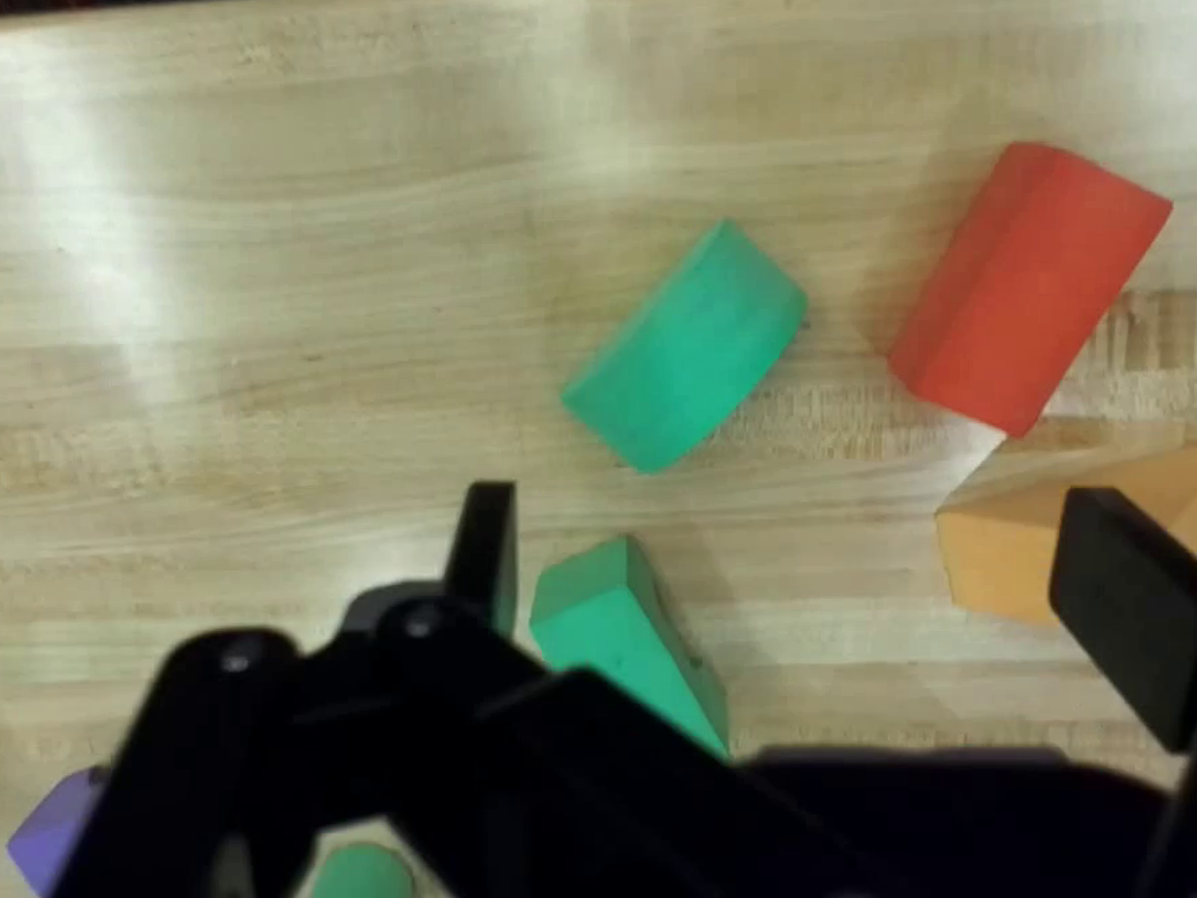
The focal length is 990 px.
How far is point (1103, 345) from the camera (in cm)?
31.8
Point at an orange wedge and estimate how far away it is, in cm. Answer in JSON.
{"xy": [1003, 553], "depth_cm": 32.4}
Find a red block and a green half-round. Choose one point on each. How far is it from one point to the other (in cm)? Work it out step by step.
Red block: pixel (1030, 285), depth ≈ 27.3 cm
Green half-round: pixel (688, 352), depth ≈ 28.3 cm
Gap in the image plane ≈ 9.5 cm
Depth gap = 28.3 - 27.3 = 1.0 cm
Total distance = √(gap in the image plane² + depth gap²) = √(9.5² + 1.0²) = 9.6 cm
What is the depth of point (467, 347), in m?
0.33
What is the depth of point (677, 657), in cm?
33.0
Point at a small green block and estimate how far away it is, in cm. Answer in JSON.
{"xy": [620, 630], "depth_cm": 31.8}
